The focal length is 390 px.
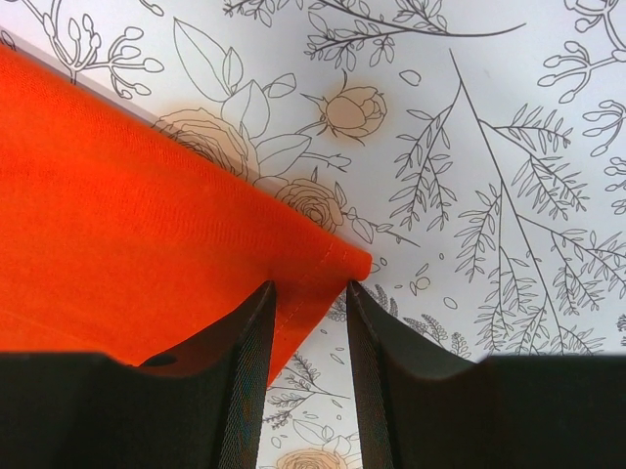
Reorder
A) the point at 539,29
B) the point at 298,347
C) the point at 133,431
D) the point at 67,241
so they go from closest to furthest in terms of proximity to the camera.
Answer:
1. the point at 133,431
2. the point at 539,29
3. the point at 67,241
4. the point at 298,347

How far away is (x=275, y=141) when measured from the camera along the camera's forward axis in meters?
0.129

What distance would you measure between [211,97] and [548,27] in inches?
4.09

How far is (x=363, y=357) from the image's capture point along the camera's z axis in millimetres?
93

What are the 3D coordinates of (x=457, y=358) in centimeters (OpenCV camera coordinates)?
(2.8, 2.4, 7.6)

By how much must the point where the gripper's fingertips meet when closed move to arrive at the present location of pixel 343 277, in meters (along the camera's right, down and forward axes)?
(0.013, -0.004, 0.002)

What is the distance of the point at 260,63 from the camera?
0.117 metres

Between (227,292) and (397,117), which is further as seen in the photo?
(227,292)

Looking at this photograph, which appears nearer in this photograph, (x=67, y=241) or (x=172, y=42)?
(x=172, y=42)

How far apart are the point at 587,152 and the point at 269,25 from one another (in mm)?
113

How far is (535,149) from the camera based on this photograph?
130 millimetres

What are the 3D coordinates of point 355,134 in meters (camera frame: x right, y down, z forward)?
(0.014, -0.035, 0.128)

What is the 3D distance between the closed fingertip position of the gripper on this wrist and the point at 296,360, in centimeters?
4.7

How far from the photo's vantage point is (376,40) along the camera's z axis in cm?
11.4

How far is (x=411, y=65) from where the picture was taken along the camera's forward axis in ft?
0.386

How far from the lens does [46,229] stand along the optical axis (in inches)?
5.56

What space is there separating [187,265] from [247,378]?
74mm

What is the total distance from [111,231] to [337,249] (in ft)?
0.277

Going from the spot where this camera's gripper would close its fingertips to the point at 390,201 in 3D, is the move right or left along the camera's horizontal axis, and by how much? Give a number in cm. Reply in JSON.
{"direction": "right", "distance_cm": 2.9}

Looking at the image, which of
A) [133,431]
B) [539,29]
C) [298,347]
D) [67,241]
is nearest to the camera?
[133,431]

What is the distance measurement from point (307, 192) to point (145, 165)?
56 mm

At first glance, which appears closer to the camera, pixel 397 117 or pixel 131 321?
pixel 397 117

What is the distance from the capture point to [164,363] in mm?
71

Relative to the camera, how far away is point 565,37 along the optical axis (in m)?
0.113

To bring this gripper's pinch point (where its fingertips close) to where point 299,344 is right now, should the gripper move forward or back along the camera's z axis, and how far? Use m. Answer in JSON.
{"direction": "forward", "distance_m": 0.020}

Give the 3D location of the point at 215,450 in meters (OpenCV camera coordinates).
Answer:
(-0.017, 0.037, 0.067)
